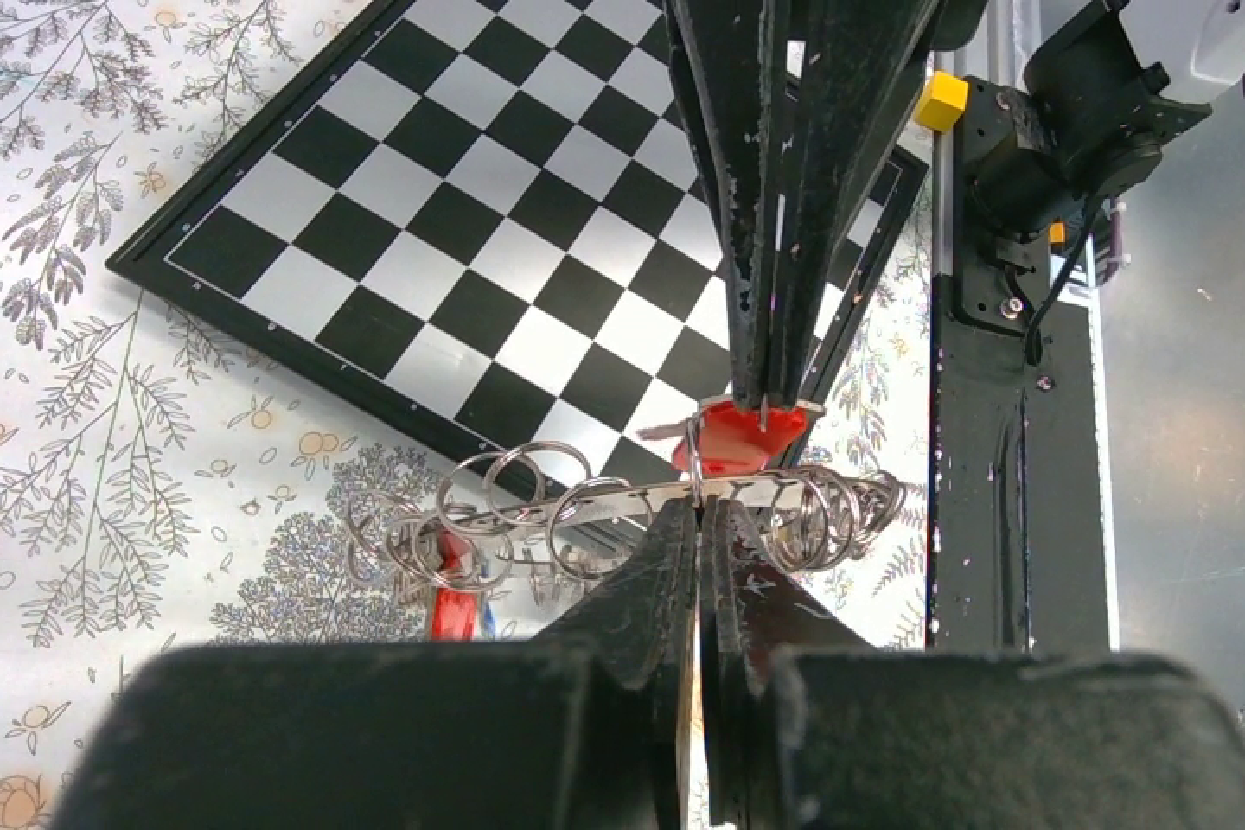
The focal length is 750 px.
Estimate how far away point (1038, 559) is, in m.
0.441
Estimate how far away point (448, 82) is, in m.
0.395
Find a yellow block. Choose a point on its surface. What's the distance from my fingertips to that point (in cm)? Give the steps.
Where the fingertips would meet: pixel (708, 516), depth ≈ 14.9 cm
Yellow block: pixel (946, 90), depth ≈ 50.7 cm
Ahead = object depth - fingertip depth = 50.7 - 14.9 = 35.8 cm
Right of the fingertips ≈ 15.8 cm
Down from the fingertips ≈ -24.7 cm
Total distance = √(ahead² + right² + down²) = √(35.8² + 15.8² + (-24.7)²) = 46.3 cm
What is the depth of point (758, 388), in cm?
12.7
